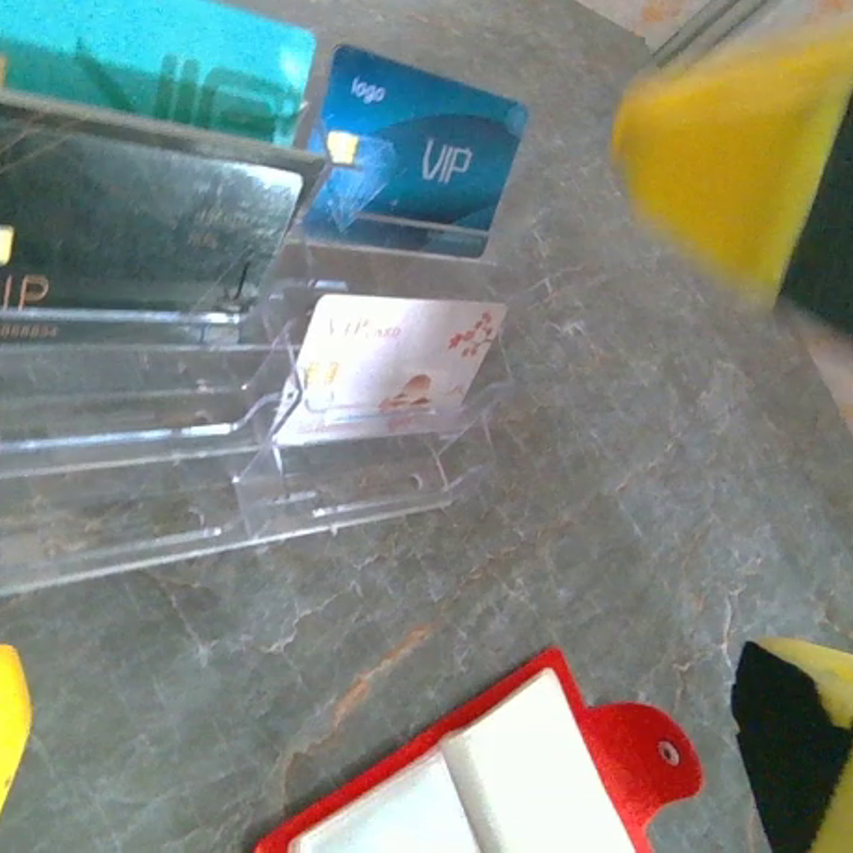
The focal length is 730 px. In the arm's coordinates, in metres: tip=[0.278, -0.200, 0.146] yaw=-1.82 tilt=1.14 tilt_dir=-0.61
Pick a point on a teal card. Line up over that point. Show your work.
Teal card: at (117, 47)
Going straight down, the gripper lands at: (64, 771)
Gap right in the picture ≈ -0.048 m (measured parallel to the ground, though from here the point appears right of the landing spot)
Gap up in the picture ≈ 0.136 m
Picture right, in the arm's axes = (cos(yaw), sin(yaw)) = (cos(-1.82), sin(-1.82)) = (-0.247, -0.969)
Picture up, in the arm's axes = (-sin(yaw), cos(yaw)) = (0.969, -0.247)
Move = gap right × picture right + gap up × picture up = -0.048 × (-0.247, -0.969) + 0.136 × (0.969, -0.247) = (0.144, 0.013) m
New position = tip + move = (0.278, -0.200) + (0.144, 0.013) = (0.422, -0.187) m
Length of the move = √(0.144² + 0.013²) = 0.145 m
Already lined up (within 0.02 m)? 0.145 ≥ 0.02, so no
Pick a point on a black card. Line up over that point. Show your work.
Black card: at (99, 223)
Going straight down, the gripper lands at: (64, 771)
Gap right in the picture ≈ -0.038 m (measured parallel to the ground, though from here the point appears right of the landing spot)
Gap up in the picture ≈ 0.105 m
Picture right, in the arm's axes = (cos(yaw), sin(yaw)) = (cos(-1.82), sin(-1.82)) = (-0.247, -0.969)
Picture up, in the arm's axes = (-sin(yaw), cos(yaw)) = (0.969, -0.247)
Move = gap right × picture right + gap up × picture up = -0.038 × (-0.247, -0.969) + 0.105 × (0.969, -0.247) = (0.111, 0.011) m
New position = tip + move = (0.278, -0.200) + (0.111, 0.011) = (0.389, -0.189) m
Length of the move = √(0.111² + 0.011²) = 0.112 m
Already lined up (within 0.02 m)? 0.112 ≥ 0.02, so no
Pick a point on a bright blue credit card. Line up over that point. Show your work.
Bright blue credit card: at (412, 158)
Going straight down, the gripper lands at: (64, 771)
Gap right in the picture ≈ 0.042 m
Gap up in the picture ≈ 0.165 m
Picture right, in the arm's axes = (cos(yaw), sin(yaw)) = (cos(-1.82), sin(-1.82)) = (-0.247, -0.969)
Picture up, in the arm's axes = (-sin(yaw), cos(yaw)) = (0.969, -0.247)
Move = gap right × picture right + gap up × picture up = 0.042 × (-0.247, -0.969) + 0.165 × (0.969, -0.247) = (0.150, -0.081) m
New position = tip + move = (0.278, -0.200) + (0.150, -0.081) = (0.428, -0.281) m
Length of the move = √(0.150² + (-0.081)²) = 0.170 m
Already lined up (within 0.02 m)? 0.170 ≥ 0.02, so no
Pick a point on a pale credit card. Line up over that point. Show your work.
Pale credit card: at (384, 360)
Going straight down, the gripper lands at: (64, 771)
Gap right in the picture ≈ 0.066 m
Gap up in the picture ≈ 0.127 m
Picture right, in the arm's axes = (cos(yaw), sin(yaw)) = (cos(-1.82), sin(-1.82)) = (-0.247, -0.969)
Picture up, in the arm's axes = (-sin(yaw), cos(yaw)) = (0.969, -0.247)
Move = gap right × picture right + gap up × picture up = 0.066 × (-0.247, -0.969) + 0.127 × (0.969, -0.247) = (0.107, -0.095) m
New position = tip + move = (0.278, -0.200) + (0.107, -0.095) = (0.385, -0.295) m
Length of the move = √(0.107² + (-0.095)²) = 0.143 m
Already lined up (within 0.02 m)? 0.143 ≥ 0.02, so no
